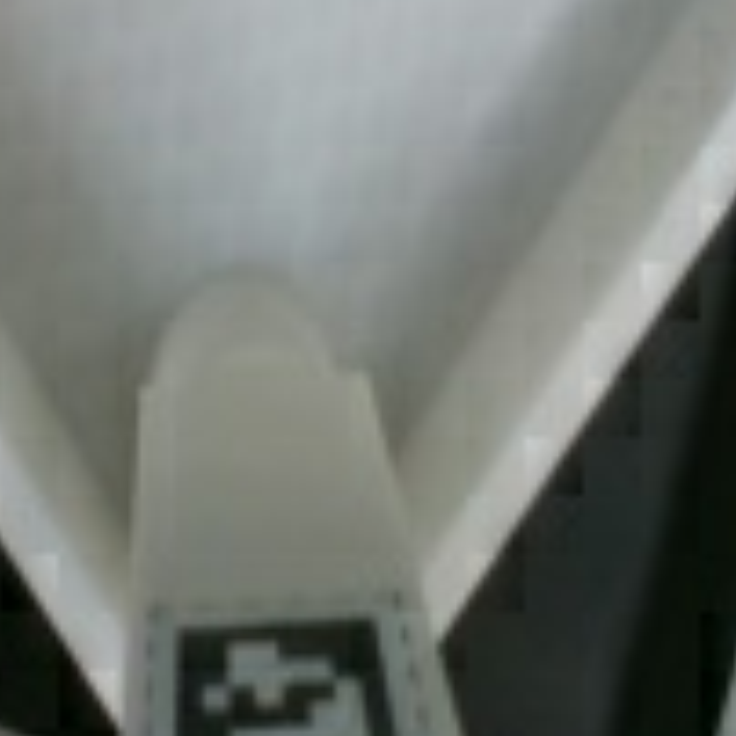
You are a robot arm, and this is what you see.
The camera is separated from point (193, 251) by 182 millimetres.
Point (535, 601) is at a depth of 207 millimetres.
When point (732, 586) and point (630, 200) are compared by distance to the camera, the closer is point (630, 200).
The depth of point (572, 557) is 207 millimetres.
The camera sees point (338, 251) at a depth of 187 millimetres.
